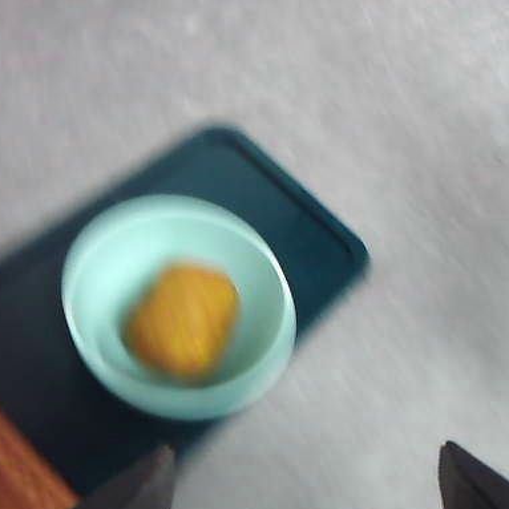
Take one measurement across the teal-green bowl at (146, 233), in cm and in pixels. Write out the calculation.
Real span ≈ 12.1 cm
Opposite edges: (74, 341), (282, 272)
Span in pixels = sqrt((282 - 74)^2 + (341 - 272)^2) = 219 px
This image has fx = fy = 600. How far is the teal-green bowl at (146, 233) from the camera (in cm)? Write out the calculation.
Distance from the camera = focal length * real span / span in pixels = 600 * 12.1 / 219 = 33.2 cm
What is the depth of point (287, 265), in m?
0.429
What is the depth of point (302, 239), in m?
0.443
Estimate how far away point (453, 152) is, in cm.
53.3
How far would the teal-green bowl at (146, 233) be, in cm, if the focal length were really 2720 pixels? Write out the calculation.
Distance from the camera = focal length * real span / span in pixels = 2720 * 12.1 / 219 = 150.3 cm
